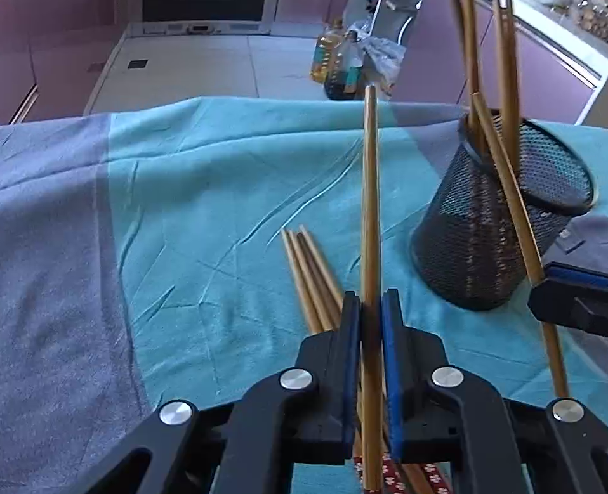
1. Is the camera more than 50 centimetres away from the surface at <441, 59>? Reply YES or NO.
YES
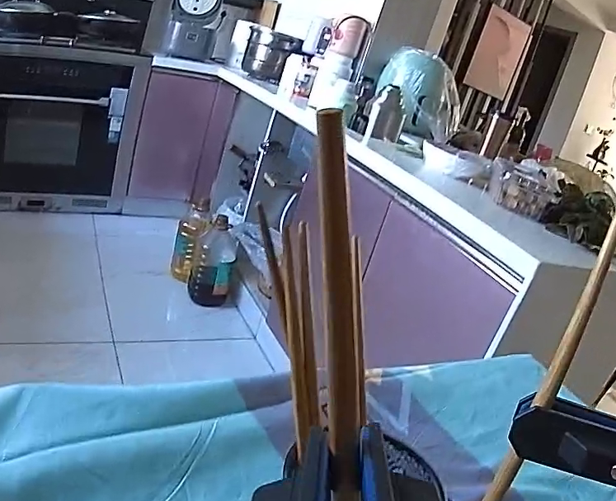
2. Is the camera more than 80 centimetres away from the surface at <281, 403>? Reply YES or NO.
NO
